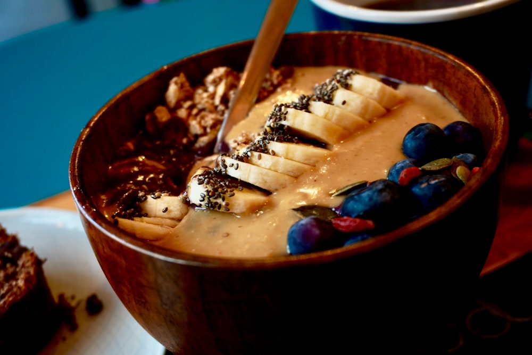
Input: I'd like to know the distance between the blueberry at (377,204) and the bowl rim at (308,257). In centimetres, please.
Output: 3 cm.
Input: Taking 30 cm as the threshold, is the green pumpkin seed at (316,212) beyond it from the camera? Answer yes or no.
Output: No.
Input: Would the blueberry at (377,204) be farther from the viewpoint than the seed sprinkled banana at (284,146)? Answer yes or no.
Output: No.
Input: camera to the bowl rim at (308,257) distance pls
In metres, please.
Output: 0.19 m.
